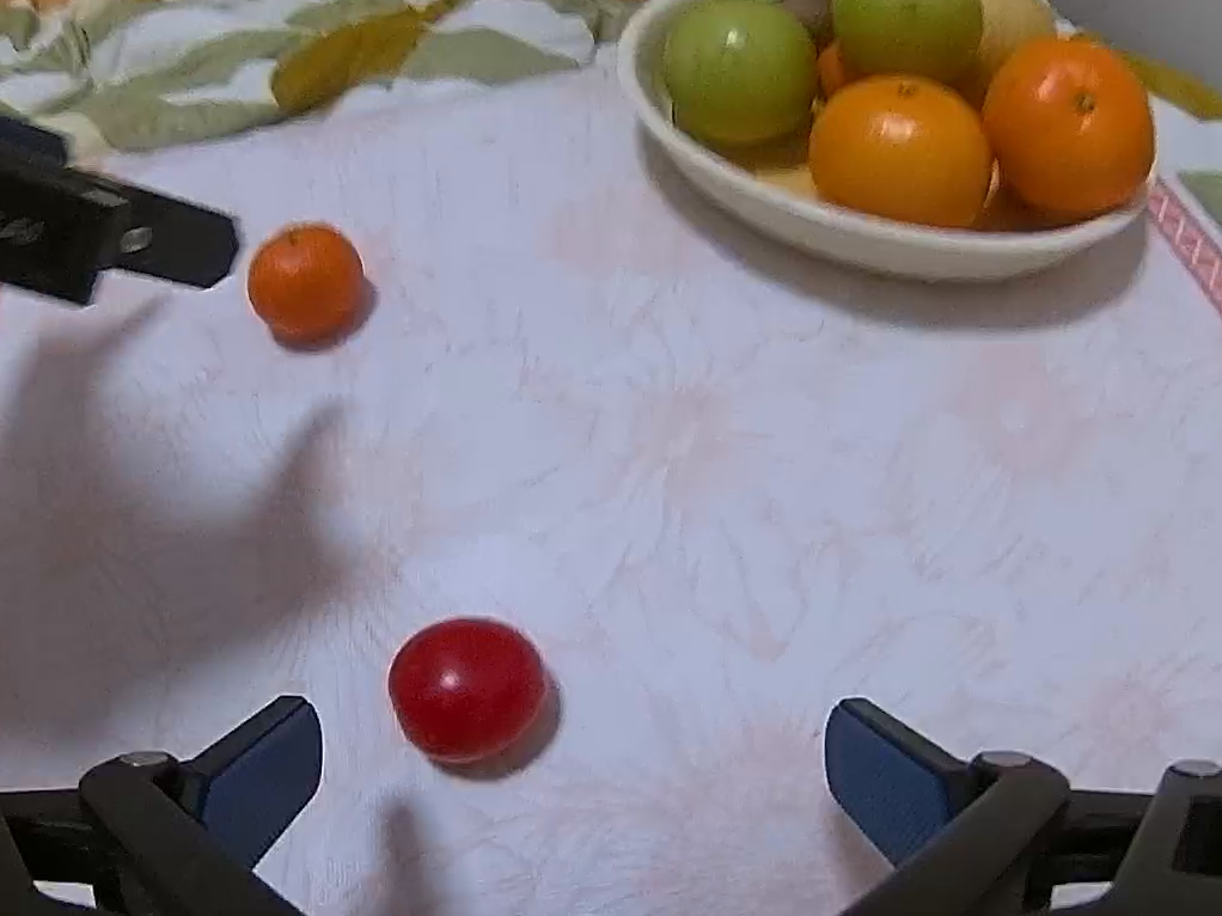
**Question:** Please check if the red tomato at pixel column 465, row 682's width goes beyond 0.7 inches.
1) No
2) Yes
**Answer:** 2

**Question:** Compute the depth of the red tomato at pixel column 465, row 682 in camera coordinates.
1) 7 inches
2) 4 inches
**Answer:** 1

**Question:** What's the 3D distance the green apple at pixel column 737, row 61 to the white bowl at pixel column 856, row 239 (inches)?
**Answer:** 3 inches

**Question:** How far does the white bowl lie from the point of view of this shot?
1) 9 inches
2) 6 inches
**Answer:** 1

